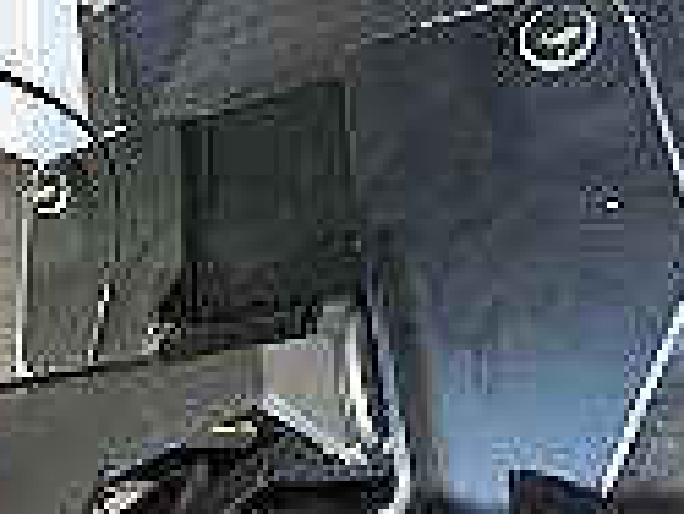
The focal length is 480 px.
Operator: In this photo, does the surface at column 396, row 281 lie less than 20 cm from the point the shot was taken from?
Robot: no
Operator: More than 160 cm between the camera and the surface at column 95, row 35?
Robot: no
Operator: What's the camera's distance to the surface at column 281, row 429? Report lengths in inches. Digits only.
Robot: 10.5
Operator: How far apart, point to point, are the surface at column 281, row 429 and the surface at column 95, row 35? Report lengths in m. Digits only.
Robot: 0.755
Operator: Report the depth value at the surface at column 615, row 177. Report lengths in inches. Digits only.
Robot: 15.2
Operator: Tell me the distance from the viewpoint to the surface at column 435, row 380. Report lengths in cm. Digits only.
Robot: 38.7
